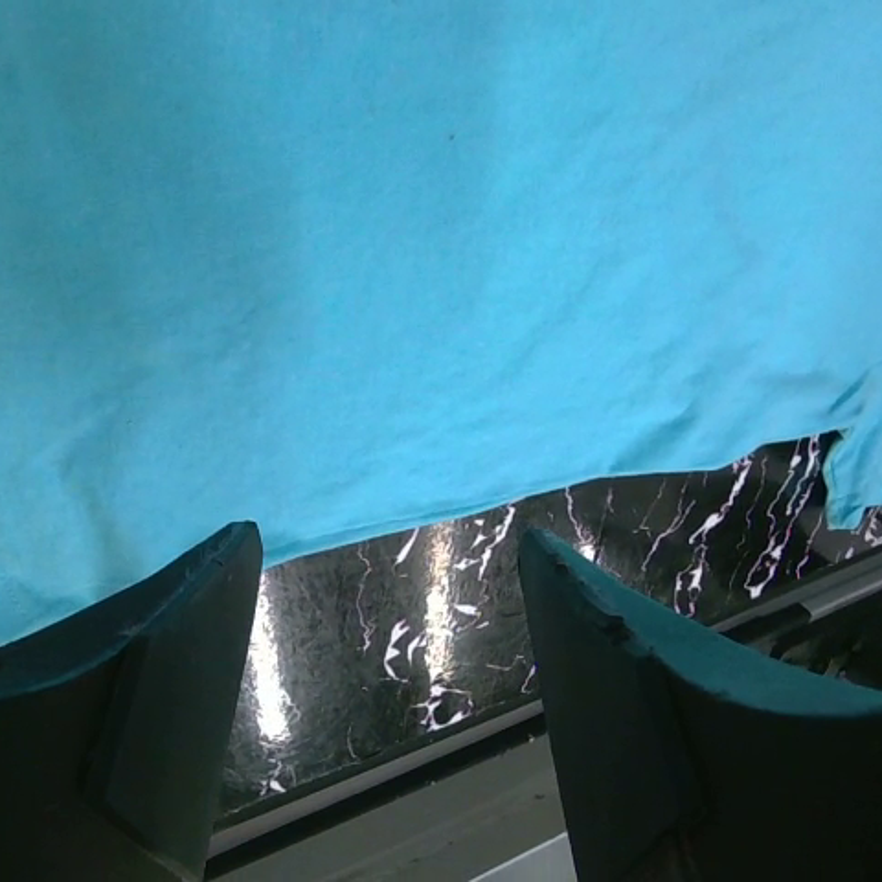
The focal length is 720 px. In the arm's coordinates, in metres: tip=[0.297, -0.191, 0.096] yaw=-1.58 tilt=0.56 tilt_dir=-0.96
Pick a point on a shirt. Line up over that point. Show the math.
Shirt: pixel (361, 241)
Where the gripper would land: (265, 380)
Error right in the picture ~ 0.031 m
Error up in the picture ~ 0.037 m
Picture right, in the arm's axes = (cos(yaw), sin(yaw)) = (cos(-1.58), sin(-1.58)) = (-0.009, -1.000)
Picture up, in the arm's axes = (-sin(yaw), cos(yaw)) = (1.000, -0.009)
Move = error right * picture right + error up * picture up = 0.031 * (-0.009, -1.000) + 0.037 * (1.000, -0.009) = (0.037, -0.031) m
New position = tip + move = (0.297, -0.191) + (0.037, -0.031) = (0.334, -0.222) m
Distance to move = sqrt(0.037**2 + (-0.031)**2) = 0.048 m
Lined up before the move (within 0.02 m)? 0.048 >= 0.02, so no
